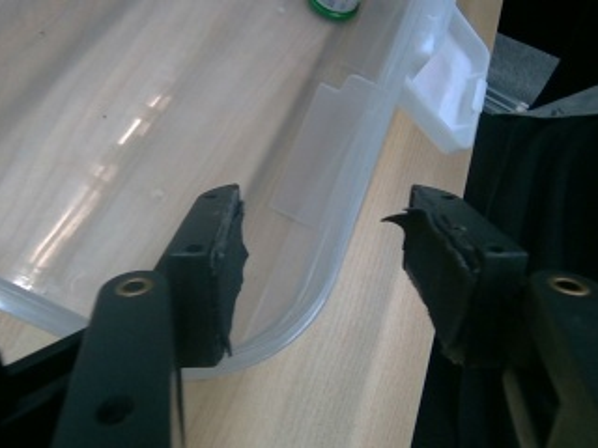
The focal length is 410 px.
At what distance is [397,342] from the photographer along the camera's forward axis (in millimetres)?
201

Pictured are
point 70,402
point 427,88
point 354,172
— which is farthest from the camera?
point 427,88

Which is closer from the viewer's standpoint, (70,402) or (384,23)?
(70,402)

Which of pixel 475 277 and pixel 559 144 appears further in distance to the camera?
pixel 559 144

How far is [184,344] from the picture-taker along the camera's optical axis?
8.1 cm

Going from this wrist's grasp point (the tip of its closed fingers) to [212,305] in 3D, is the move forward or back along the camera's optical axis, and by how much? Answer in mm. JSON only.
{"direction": "back", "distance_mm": 28}

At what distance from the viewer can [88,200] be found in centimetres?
19.2

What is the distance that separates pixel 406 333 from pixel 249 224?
0.096 meters

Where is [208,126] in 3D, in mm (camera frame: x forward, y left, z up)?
(225, 50, 55)

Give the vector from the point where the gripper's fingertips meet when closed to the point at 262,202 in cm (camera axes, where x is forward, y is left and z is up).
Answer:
(10.6, 2.3, 0.7)

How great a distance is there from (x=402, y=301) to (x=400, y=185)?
7.1 cm

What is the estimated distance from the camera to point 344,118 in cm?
13.3

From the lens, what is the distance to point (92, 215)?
0.620 feet

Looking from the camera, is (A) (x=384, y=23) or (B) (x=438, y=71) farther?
(A) (x=384, y=23)

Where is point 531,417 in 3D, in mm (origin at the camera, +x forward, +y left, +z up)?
(66, -38, -32)

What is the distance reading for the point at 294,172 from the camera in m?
0.227

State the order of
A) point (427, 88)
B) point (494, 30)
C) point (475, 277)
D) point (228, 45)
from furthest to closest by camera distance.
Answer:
point (494, 30) > point (228, 45) > point (427, 88) > point (475, 277)

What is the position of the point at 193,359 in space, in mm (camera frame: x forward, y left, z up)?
(82, 21, -27)

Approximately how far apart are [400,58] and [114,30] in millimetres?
181

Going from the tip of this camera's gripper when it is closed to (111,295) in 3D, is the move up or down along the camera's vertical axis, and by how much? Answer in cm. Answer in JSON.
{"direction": "down", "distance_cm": 1.7}

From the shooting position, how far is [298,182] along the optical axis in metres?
0.225

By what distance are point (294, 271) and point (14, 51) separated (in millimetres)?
191

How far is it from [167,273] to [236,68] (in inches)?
7.84

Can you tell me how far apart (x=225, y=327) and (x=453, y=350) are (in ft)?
0.155

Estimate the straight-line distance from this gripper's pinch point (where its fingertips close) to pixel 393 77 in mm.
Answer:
63

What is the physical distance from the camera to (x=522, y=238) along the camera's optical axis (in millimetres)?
248

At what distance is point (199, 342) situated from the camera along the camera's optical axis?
0.081 metres
